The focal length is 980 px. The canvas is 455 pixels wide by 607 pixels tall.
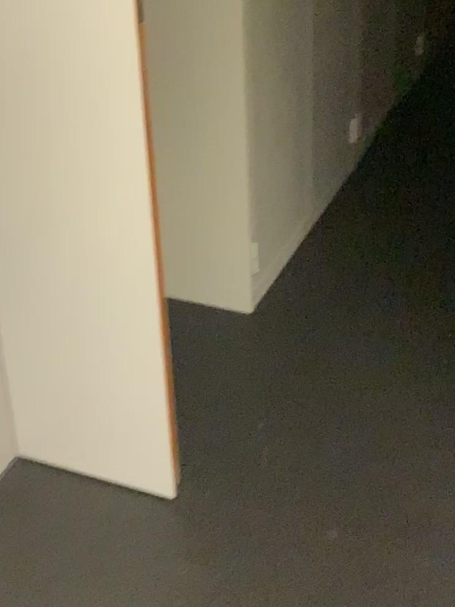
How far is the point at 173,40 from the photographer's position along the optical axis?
7.75 feet

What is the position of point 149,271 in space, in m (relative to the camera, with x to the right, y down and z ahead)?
(-0.15, -0.06, 1.85)

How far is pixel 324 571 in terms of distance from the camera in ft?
6.35

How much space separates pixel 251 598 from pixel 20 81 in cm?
103

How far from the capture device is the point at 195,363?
250 cm

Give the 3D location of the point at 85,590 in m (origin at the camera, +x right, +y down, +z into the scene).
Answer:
(-0.27, 0.53, 1.91)

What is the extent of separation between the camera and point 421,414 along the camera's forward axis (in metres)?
2.32

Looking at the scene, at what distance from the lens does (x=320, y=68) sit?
9.65 feet

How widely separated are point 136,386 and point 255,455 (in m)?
0.37

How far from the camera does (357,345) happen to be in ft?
8.40

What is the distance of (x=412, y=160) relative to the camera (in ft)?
11.5

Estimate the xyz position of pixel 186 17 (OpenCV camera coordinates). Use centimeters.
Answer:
(-10, -69, 231)

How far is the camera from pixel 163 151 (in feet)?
8.35

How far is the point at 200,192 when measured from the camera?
8.39 ft
